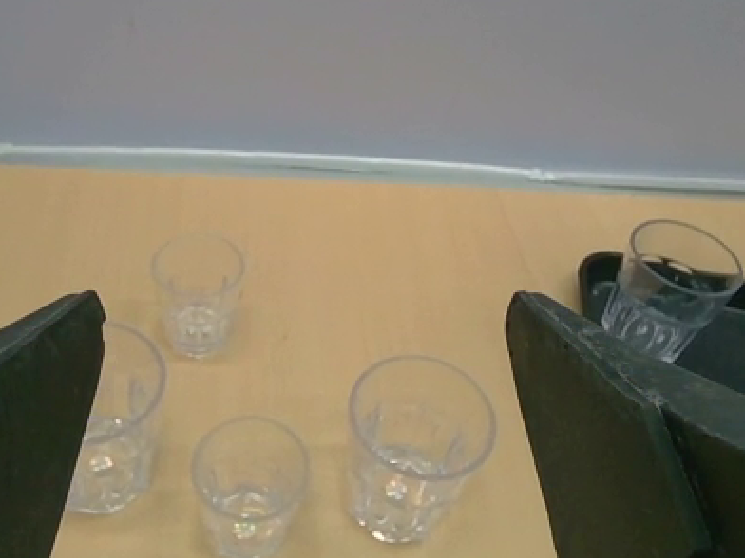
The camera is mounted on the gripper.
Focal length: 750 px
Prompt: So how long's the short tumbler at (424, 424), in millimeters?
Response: About 111 mm

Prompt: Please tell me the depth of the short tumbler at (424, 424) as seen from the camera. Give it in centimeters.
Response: About 46.3 cm

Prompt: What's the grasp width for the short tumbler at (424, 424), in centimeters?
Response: About 7.6 cm

